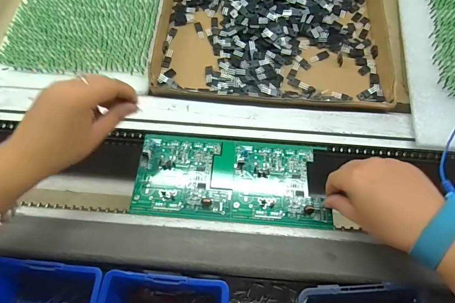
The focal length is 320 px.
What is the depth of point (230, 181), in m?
0.361
